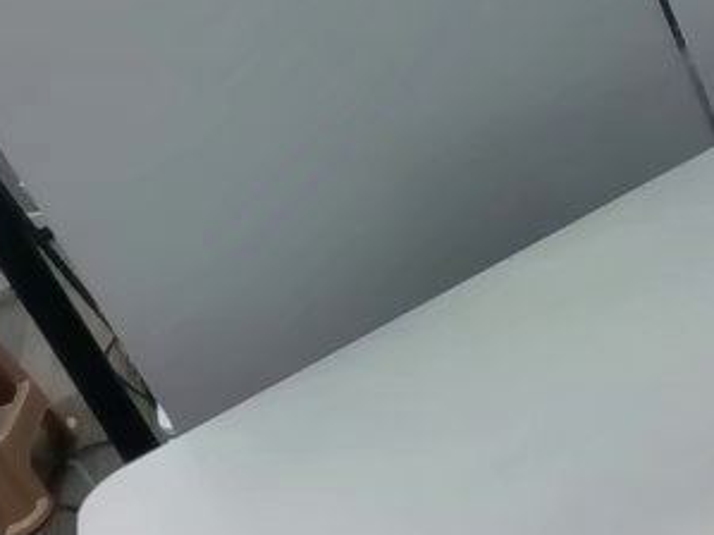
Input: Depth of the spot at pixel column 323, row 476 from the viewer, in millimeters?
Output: about 679 mm
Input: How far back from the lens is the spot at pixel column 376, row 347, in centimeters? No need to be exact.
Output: about 77 cm
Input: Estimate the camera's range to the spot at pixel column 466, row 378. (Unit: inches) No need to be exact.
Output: about 27 in
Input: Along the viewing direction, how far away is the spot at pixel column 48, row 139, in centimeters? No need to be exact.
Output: about 85 cm
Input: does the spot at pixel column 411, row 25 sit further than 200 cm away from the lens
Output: no
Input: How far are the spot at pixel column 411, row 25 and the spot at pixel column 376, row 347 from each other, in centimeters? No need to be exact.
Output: about 20 cm
